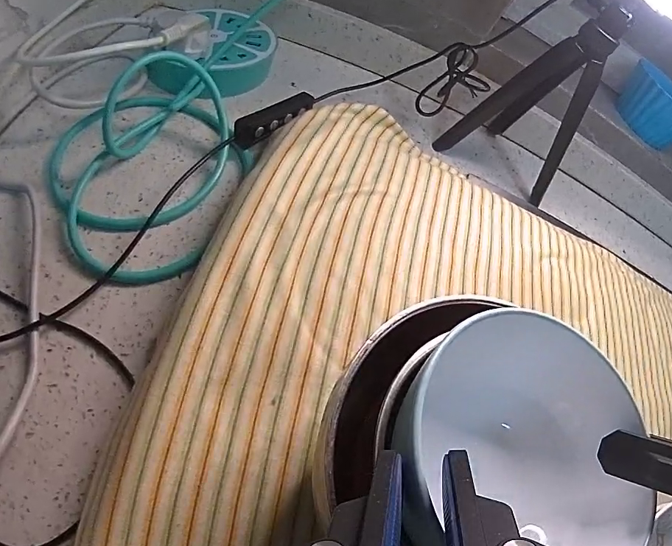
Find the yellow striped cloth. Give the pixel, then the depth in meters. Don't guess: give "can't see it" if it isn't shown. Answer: (x=359, y=239), 0.268 metres
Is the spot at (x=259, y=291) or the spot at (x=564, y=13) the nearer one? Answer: the spot at (x=259, y=291)
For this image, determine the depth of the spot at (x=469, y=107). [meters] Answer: roughly 0.444 metres
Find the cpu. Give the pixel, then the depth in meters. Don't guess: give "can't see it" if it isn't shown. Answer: can't see it
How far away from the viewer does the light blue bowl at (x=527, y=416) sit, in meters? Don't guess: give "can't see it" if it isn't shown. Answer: roughly 0.168 metres
